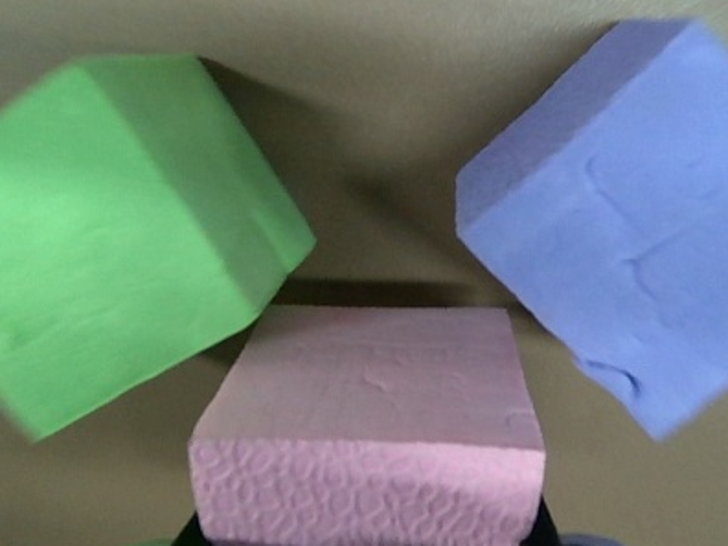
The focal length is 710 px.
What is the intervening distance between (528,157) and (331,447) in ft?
0.218

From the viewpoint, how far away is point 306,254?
7.27 inches

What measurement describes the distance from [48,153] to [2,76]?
7.3cm

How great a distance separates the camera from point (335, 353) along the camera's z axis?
0.155m

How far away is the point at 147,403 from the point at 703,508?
170 mm

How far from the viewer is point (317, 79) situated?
0.183m

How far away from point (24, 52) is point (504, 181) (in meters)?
0.133

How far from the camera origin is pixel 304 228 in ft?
0.628

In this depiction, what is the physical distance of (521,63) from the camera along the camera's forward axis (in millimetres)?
175

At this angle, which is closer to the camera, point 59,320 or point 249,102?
point 59,320

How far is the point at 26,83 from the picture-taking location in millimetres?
192

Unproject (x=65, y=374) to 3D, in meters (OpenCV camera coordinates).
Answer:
(-0.061, 0.020, 0.152)

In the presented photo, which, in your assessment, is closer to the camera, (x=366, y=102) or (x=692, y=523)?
(x=366, y=102)

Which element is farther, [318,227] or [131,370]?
[318,227]

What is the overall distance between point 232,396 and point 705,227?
0.094 metres

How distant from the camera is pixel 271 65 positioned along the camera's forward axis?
18.3 centimetres

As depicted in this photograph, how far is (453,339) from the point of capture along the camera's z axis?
16.1 centimetres

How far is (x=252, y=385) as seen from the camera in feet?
0.463

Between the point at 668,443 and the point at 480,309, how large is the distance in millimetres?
79

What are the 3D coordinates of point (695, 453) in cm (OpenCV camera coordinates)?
(9.8, 5.3, 20.5)

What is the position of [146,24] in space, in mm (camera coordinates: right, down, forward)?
(-56, -64, 183)

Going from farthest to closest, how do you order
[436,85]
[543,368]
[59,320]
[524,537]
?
[543,368] → [436,85] → [59,320] → [524,537]

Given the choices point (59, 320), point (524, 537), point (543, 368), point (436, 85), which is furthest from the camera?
point (543, 368)
